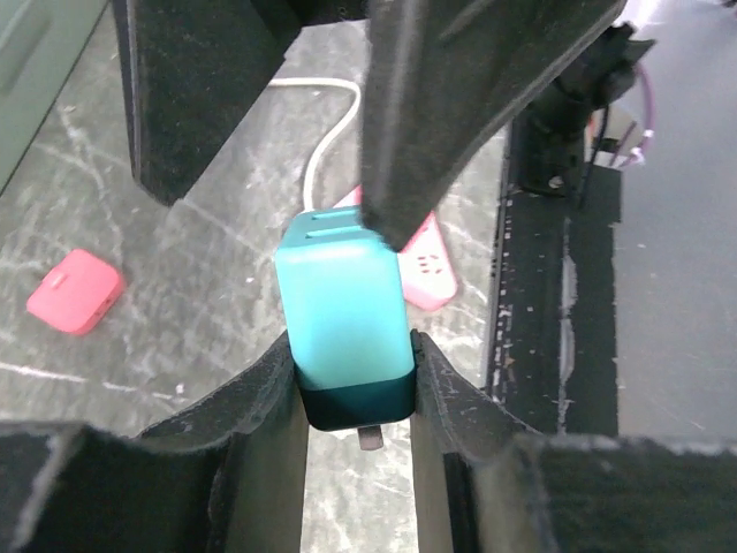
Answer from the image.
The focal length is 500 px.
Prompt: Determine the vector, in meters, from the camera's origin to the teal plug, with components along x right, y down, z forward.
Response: -0.010, -0.001, 0.103

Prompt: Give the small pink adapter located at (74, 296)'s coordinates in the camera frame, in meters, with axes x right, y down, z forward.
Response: -0.267, 0.015, 0.421

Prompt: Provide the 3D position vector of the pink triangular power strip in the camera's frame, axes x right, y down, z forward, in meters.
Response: 0.033, -0.019, 0.447

